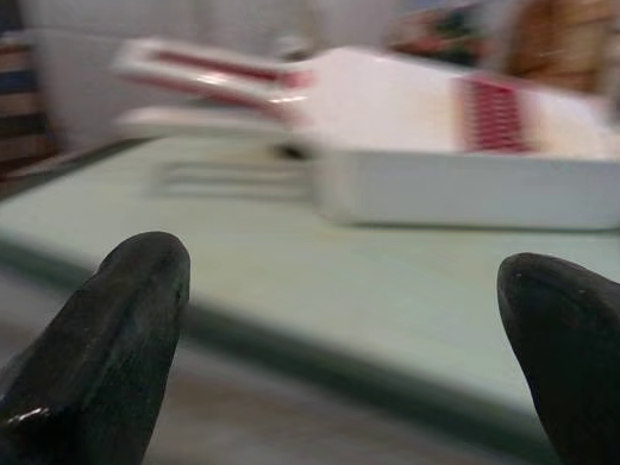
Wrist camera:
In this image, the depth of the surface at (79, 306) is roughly 70 mm.
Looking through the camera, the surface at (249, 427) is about 200 mm away.
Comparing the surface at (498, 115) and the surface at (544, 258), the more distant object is the surface at (498, 115).
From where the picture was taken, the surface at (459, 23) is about 553 mm away.
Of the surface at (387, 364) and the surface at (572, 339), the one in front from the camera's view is the surface at (572, 339).
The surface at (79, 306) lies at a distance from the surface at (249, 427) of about 148 mm.
